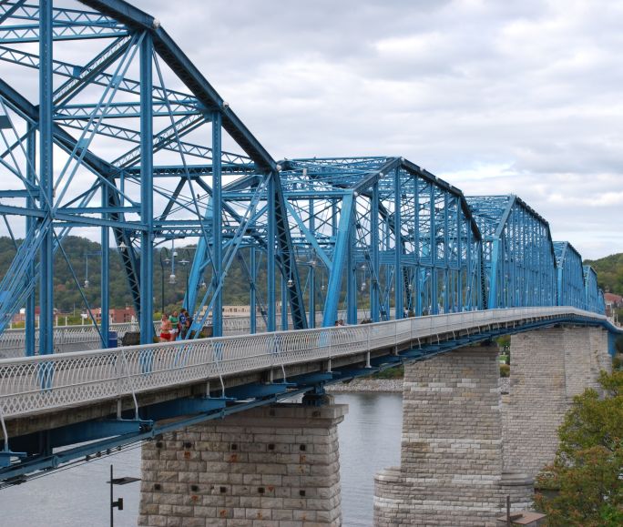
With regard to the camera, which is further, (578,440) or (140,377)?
(578,440)

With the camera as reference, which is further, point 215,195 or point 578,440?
point 578,440

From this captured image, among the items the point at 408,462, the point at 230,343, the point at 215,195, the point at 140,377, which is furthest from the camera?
the point at 408,462

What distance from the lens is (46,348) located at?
18.3 metres

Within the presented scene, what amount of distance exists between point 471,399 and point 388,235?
856cm

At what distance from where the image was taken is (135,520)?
4841 centimetres

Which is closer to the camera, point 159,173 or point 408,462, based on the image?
point 159,173

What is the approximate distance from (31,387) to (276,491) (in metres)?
12.3

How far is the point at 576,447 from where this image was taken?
4888 cm

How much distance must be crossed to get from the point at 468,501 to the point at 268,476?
25.5 m

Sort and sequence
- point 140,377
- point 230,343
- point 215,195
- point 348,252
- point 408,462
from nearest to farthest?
1. point 140,377
2. point 230,343
3. point 215,195
4. point 348,252
5. point 408,462

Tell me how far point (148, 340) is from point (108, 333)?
2.16 meters

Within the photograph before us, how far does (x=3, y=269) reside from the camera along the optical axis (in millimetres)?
75375

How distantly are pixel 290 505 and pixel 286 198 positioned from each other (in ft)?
54.1

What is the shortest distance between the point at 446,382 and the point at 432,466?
170 inches

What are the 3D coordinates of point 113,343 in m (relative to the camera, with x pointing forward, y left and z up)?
(23.64, 4.10, -1.66)

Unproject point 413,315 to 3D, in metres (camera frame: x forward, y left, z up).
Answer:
(53.22, -4.74, -2.42)

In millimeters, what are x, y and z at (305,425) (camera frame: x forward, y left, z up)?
(26422, 137, -3754)

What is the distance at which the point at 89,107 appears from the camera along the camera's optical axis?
2584cm

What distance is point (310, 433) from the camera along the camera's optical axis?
26.4m

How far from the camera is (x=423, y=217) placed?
217ft

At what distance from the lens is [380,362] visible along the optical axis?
3447 centimetres

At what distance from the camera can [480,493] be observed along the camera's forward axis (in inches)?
1973
